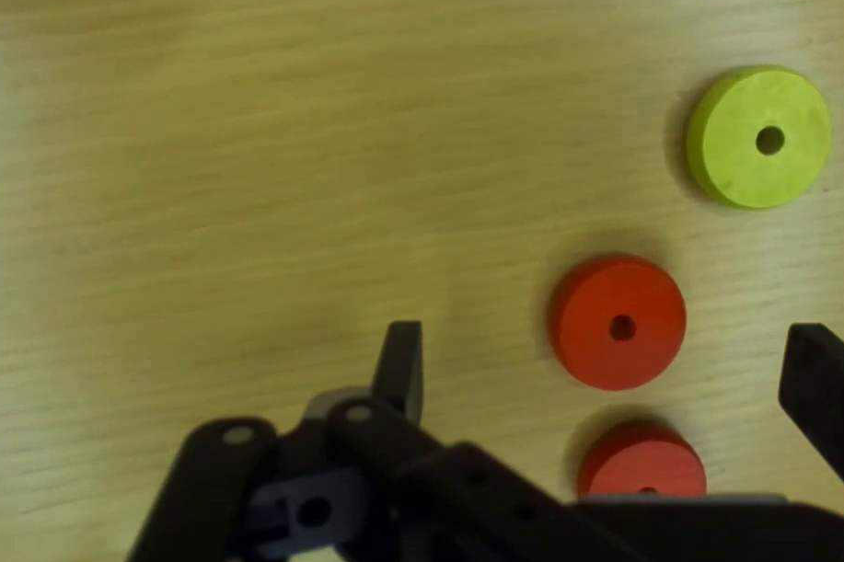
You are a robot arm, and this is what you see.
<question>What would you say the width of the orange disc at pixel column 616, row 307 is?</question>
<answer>3.7 cm</answer>
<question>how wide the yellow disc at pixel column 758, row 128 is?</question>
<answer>3.7 cm</answer>
